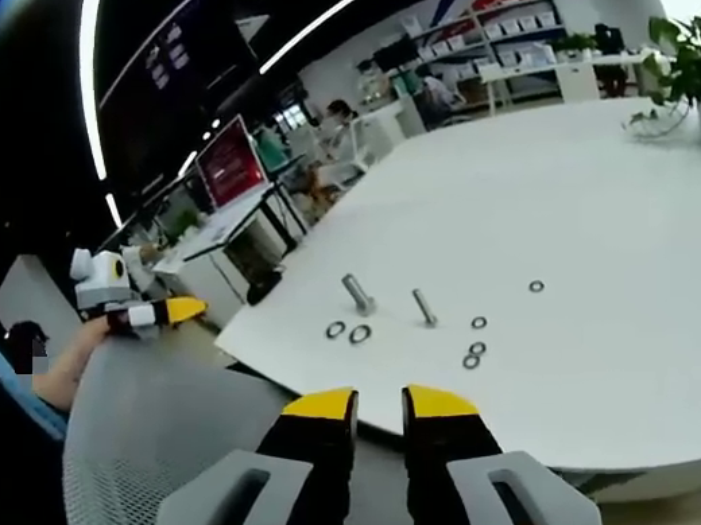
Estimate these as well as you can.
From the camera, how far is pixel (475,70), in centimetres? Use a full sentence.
Seen from the camera, pixel (475,70) lies at a depth of 401.4 cm.
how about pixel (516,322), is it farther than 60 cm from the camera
No.
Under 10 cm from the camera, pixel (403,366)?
No.
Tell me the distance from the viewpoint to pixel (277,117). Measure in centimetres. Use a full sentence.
Pixel (277,117) lies at roughly 481.2 cm from the camera.
